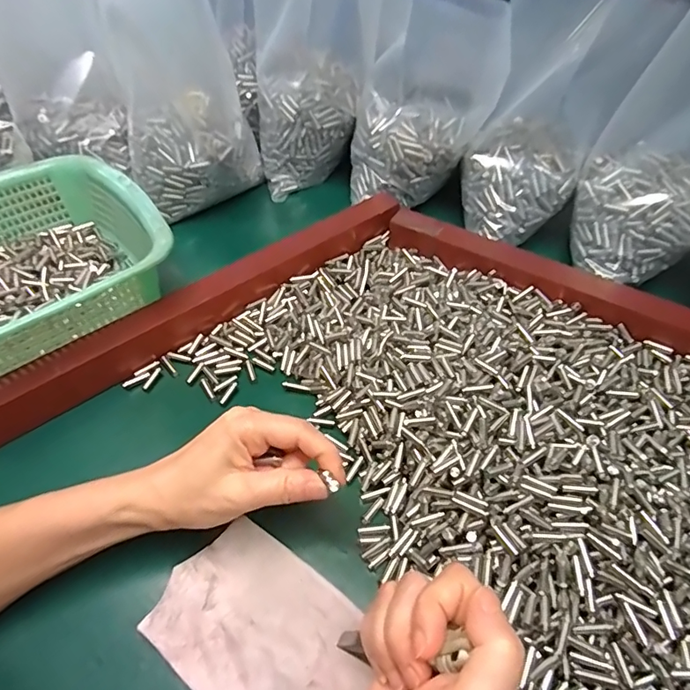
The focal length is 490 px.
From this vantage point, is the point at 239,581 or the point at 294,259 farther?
the point at 294,259

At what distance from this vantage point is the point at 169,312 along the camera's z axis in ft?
1.283

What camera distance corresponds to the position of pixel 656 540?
29.2 centimetres

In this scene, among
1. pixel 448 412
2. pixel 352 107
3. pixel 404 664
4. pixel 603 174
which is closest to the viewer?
pixel 404 664

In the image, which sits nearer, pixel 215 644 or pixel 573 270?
pixel 215 644

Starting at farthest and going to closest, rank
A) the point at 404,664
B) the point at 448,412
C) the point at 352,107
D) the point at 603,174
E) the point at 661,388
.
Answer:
the point at 352,107 → the point at 603,174 → the point at 661,388 → the point at 448,412 → the point at 404,664

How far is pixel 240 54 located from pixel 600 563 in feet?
1.897

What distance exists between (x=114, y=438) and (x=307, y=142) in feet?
1.150

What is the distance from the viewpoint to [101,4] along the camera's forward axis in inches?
16.84

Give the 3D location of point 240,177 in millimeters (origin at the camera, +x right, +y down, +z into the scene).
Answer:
(-111, -178, 519)

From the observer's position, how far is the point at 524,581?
0.289 m

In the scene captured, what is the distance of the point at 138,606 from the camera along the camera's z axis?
0.289m

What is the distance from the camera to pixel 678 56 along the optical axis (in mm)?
357

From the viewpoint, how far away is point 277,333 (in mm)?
415

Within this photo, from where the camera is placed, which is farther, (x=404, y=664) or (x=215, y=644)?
(x=215, y=644)

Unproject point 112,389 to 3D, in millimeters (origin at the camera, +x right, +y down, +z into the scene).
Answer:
(-184, 35, 387)

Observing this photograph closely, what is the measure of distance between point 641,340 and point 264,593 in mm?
344

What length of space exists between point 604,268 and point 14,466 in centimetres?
49.7

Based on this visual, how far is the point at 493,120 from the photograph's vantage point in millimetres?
450

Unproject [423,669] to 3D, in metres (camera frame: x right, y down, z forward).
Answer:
(0.033, 0.138, 0.209)

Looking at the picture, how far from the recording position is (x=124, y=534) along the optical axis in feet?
0.922

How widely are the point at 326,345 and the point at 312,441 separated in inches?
5.23

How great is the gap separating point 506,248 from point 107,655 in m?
0.421
